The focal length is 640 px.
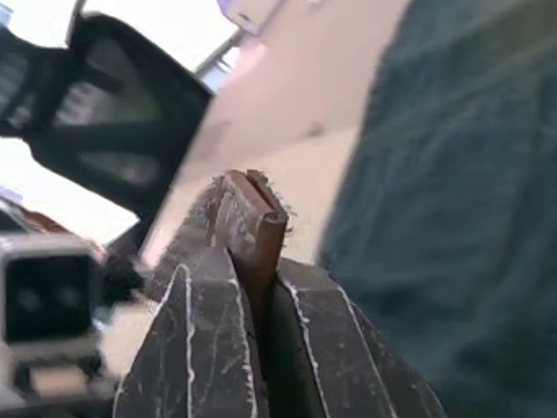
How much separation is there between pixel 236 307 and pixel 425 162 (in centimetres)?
33.1

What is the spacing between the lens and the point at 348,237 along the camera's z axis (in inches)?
16.28

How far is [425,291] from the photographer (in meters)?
0.318

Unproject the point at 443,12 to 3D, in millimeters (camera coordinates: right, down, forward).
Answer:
(113, -136, 455)

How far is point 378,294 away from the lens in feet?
1.151

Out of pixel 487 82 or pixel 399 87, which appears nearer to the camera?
pixel 487 82

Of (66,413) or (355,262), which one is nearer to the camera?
(66,413)

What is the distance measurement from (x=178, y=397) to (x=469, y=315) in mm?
236

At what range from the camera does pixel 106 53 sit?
113.4 centimetres

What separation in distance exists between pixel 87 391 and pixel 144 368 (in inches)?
6.97

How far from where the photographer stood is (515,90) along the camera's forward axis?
0.351m

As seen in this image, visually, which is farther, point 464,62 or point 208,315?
point 464,62

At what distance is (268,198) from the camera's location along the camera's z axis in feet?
0.308

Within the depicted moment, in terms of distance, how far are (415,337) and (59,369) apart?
0.159m

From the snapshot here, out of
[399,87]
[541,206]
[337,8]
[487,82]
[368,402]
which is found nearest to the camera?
[368,402]

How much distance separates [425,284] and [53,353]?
0.581 feet

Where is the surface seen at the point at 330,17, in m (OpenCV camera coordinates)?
(0.053, -0.198, 0.668)

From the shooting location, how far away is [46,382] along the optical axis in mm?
229

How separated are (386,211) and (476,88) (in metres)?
0.087

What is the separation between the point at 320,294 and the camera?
0.079 metres

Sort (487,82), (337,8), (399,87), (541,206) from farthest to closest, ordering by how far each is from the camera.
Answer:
(337,8) → (399,87) → (487,82) → (541,206)

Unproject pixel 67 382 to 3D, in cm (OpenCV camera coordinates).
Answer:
(-7.8, 6.5, 23.2)

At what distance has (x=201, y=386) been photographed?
0.063 metres
